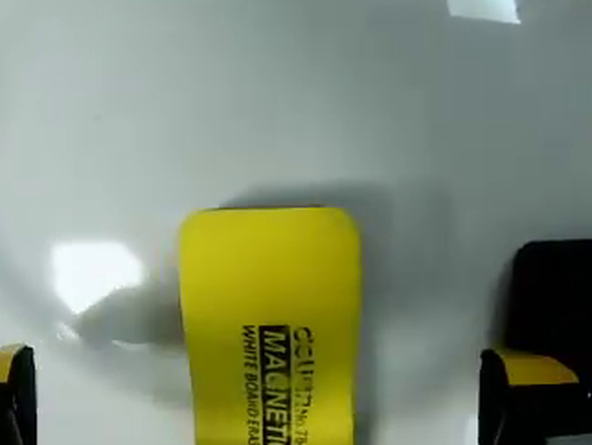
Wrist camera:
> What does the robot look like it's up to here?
Reaching to grasp an object
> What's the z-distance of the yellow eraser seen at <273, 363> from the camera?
4.1 in
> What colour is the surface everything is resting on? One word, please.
White
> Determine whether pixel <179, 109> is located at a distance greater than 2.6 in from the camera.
yes
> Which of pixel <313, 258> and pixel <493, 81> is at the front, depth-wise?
pixel <313, 258>
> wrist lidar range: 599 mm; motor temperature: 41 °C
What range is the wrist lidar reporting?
599 mm
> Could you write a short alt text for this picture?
A yellow magnetic whiteboard eraser lies on a shiny white surface between two gripper fingers.
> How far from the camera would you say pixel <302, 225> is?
4.1 in
